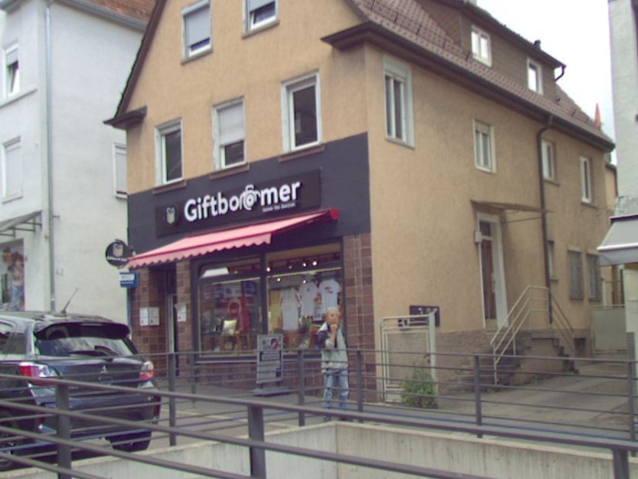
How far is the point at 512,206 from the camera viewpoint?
1701 centimetres

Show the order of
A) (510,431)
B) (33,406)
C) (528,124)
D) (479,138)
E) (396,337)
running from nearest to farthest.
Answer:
(33,406) → (510,431) → (396,337) → (479,138) → (528,124)

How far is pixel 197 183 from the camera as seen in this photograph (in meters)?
17.4

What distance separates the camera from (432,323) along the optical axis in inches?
603

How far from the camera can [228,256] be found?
16.6 metres

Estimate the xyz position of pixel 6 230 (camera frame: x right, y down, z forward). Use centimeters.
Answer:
(-861, -25, 2084)

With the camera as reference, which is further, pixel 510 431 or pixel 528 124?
pixel 528 124

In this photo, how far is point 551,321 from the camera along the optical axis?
19924 millimetres

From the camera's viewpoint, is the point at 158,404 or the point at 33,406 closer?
the point at 33,406

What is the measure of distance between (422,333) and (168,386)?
11.0 meters

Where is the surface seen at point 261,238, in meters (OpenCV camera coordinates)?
(-1.01, -0.01, 13.42)

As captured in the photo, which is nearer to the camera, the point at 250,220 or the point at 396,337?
the point at 396,337

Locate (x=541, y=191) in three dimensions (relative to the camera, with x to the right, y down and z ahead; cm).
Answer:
(571, -118, 2040)

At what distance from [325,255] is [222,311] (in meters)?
2.86

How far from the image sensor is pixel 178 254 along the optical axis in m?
14.8

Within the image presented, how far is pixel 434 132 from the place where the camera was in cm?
1640

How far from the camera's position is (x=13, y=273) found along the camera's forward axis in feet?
74.0

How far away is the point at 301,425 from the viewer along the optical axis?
11.5 meters

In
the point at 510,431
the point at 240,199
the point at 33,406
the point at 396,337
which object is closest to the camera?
the point at 33,406

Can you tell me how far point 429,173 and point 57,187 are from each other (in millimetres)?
11247

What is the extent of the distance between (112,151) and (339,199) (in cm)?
1110

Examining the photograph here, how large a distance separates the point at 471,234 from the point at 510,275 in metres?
1.91

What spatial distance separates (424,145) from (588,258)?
29.6 ft
